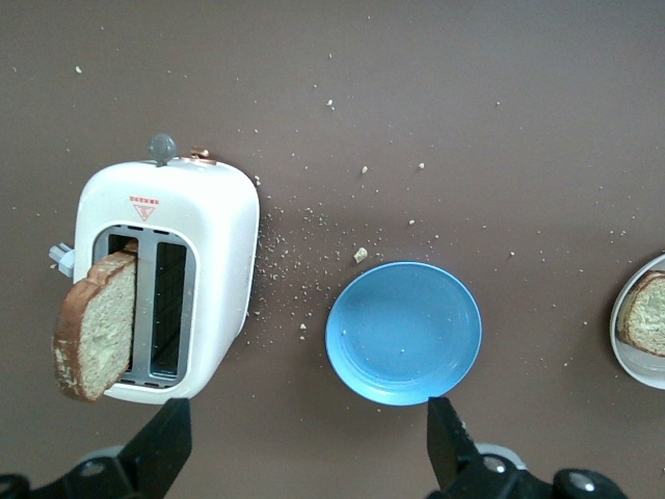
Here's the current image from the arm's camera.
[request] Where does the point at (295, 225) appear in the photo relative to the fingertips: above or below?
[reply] above
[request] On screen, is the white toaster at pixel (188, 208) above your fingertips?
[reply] yes
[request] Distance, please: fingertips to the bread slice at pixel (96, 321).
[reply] 0.218m
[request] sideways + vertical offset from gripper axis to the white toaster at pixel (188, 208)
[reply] 0.111m left; 0.085m up
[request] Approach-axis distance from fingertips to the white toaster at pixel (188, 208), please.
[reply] 0.173m
